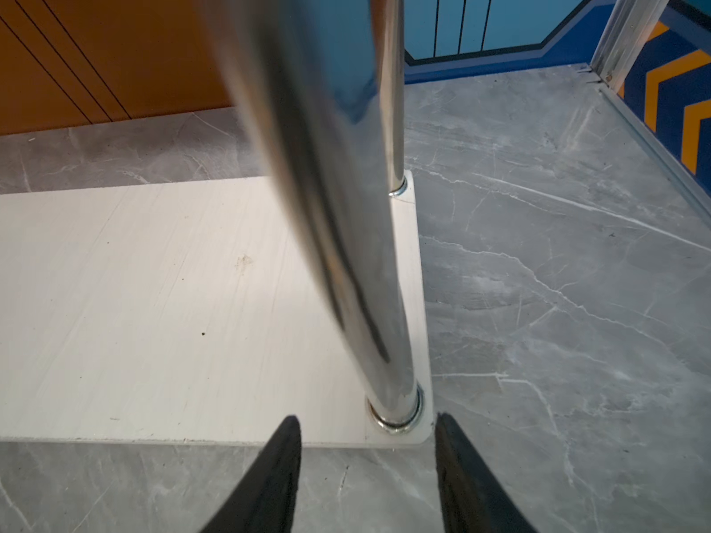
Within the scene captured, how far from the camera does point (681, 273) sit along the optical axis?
0.244 metres

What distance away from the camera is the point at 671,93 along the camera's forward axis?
0.369 m

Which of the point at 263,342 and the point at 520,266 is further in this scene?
the point at 520,266

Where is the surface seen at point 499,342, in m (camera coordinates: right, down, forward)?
(0.115, 0.057, 0.236)

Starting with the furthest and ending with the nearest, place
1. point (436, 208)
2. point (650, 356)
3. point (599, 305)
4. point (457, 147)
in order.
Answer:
1. point (457, 147)
2. point (436, 208)
3. point (599, 305)
4. point (650, 356)

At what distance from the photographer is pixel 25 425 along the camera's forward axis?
243mm

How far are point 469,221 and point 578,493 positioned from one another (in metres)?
0.212

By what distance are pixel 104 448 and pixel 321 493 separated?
17.0 centimetres

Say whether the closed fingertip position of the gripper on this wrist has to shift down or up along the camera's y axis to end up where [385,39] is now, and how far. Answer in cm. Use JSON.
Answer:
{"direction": "up", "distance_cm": 15.7}

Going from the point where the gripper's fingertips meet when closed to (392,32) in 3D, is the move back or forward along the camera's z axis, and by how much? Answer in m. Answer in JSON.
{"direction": "forward", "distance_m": 0.052}

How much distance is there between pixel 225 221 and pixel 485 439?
27.4 cm

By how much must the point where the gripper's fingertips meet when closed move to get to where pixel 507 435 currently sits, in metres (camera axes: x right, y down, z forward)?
(0.102, 0.061, 0.108)

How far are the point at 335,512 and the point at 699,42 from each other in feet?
1.941

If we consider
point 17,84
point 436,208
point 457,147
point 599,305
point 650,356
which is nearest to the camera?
point 650,356

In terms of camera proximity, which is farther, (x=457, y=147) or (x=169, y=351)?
(x=457, y=147)

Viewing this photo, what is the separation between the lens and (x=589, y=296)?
244 millimetres

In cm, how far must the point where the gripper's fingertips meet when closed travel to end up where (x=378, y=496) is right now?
13.8

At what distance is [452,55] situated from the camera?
0.453 meters

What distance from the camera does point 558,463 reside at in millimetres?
192

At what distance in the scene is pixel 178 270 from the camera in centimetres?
26.5

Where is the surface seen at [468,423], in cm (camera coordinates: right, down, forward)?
(8.0, 10.3, 21.1)

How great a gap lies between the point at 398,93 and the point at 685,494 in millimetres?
284

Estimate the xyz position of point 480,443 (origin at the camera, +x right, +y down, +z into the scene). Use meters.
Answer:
(0.085, 0.113, 0.204)

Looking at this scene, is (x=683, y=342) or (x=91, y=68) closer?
(x=683, y=342)

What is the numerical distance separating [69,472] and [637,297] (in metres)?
0.457

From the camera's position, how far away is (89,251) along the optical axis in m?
0.289

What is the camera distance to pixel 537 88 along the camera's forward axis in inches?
15.99
